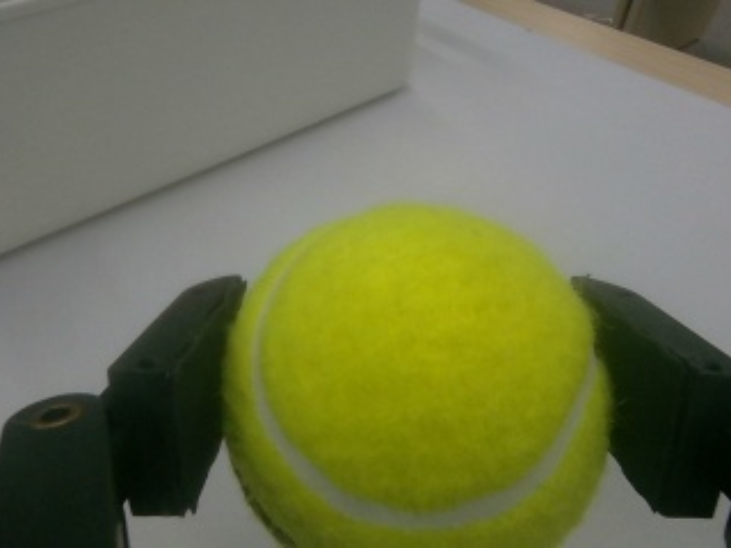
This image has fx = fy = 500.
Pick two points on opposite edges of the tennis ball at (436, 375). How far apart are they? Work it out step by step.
Actual size ~ 6.0 cm
Edge pixels: (225, 375), (604, 375)
Size in the image = 604 - 225 = 379 px
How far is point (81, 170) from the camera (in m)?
0.209
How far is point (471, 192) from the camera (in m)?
0.238
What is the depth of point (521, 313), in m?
0.074
